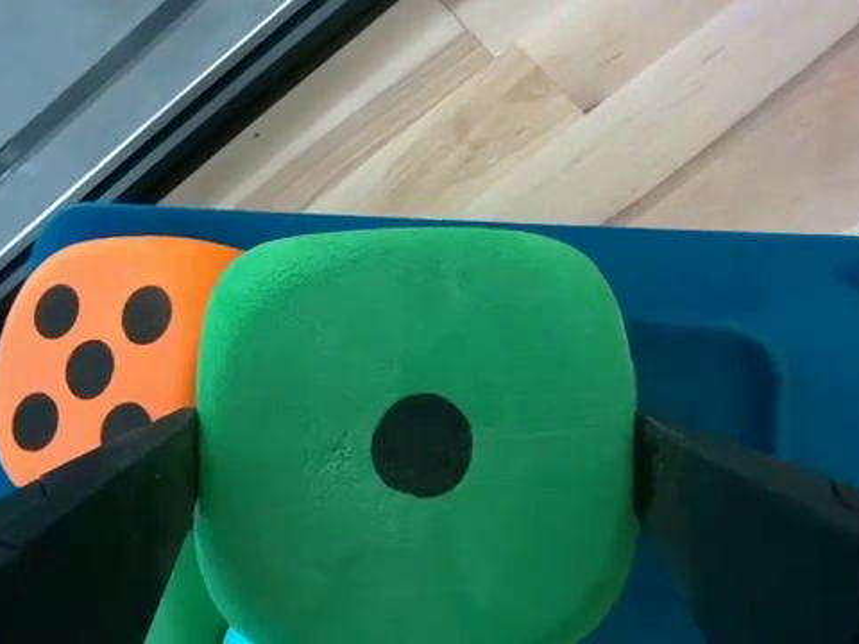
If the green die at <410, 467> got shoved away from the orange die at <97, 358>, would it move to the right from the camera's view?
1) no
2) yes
2
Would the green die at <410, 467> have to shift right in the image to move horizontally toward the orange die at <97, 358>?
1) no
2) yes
1
